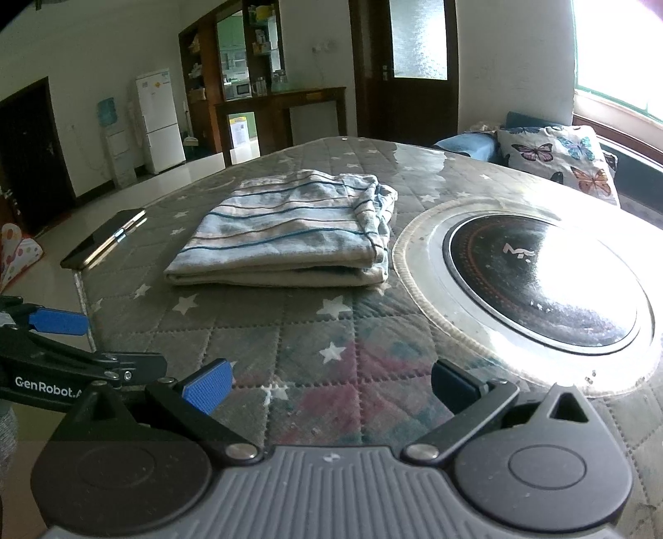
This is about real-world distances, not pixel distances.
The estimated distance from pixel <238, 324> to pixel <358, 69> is 2.60 meters.
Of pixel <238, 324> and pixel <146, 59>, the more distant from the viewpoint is pixel <146, 59>.
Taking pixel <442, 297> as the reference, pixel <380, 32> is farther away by 1.71 meters.
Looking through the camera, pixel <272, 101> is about 1.89 meters away.
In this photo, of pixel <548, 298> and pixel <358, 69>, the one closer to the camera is pixel <548, 298>.
